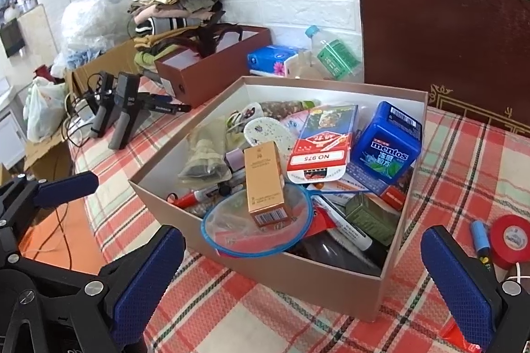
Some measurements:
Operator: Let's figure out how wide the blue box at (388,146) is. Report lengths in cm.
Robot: 5.5 centimetres
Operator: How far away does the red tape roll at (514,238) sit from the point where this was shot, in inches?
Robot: 10.2 inches
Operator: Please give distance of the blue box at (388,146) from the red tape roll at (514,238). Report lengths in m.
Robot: 0.209 metres
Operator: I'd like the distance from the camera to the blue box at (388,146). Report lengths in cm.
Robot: 25.0 centimetres
